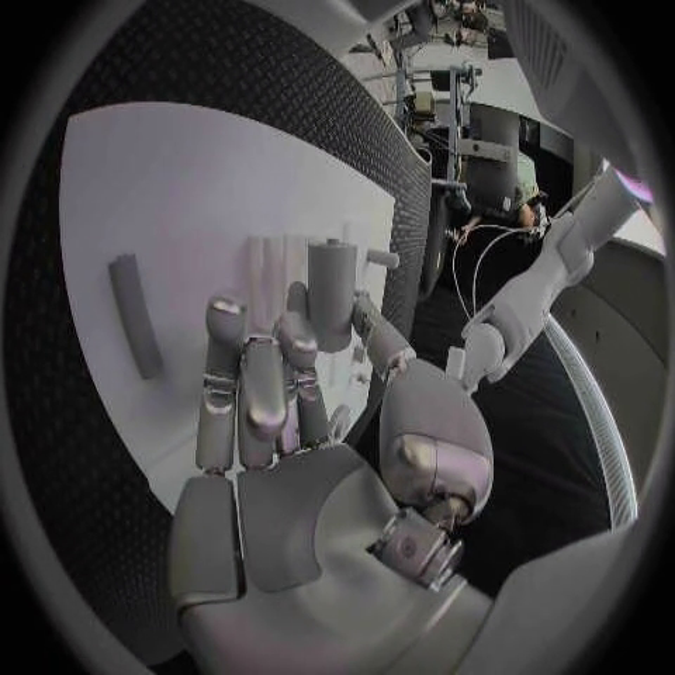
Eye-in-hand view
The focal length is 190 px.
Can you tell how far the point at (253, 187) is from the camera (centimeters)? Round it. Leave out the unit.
11

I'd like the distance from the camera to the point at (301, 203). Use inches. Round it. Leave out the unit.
6

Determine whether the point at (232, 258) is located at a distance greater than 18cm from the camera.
No

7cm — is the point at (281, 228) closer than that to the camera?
No

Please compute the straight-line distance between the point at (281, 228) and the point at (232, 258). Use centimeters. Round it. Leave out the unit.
4

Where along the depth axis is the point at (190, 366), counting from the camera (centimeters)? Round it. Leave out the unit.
10

